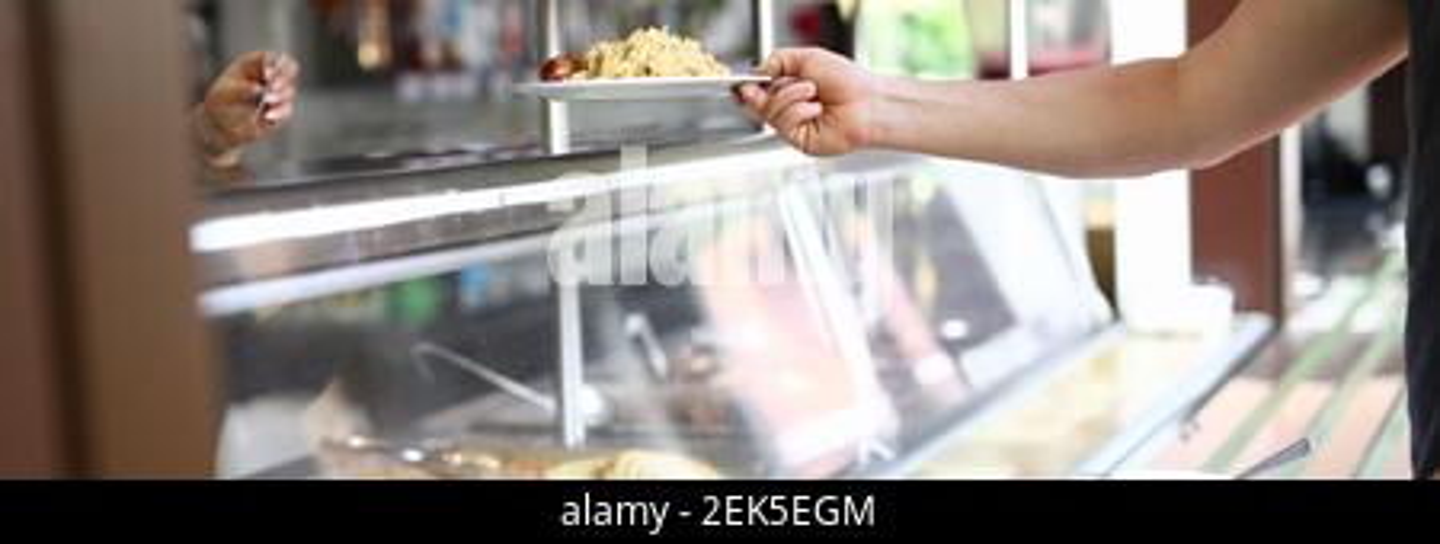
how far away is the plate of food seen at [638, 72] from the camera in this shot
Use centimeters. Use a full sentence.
The camera is separated from the plate of food seen at [638, 72] by 208.9cm.

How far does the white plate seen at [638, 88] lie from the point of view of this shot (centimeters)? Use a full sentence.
Measured from the camera, the white plate seen at [638, 88] is 207.6cm away.

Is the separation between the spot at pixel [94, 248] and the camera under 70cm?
no

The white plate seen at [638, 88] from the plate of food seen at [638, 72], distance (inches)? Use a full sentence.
From the white plate seen at [638, 88] to the plate of food seen at [638, 72] it is 0.7in.

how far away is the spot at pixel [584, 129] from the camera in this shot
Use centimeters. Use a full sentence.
In camera coordinates, the spot at pixel [584, 129] has a depth of 219.0cm.

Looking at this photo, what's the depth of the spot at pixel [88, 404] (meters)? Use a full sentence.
From the viewpoint of this photo, the spot at pixel [88, 404] is 1.344m away.

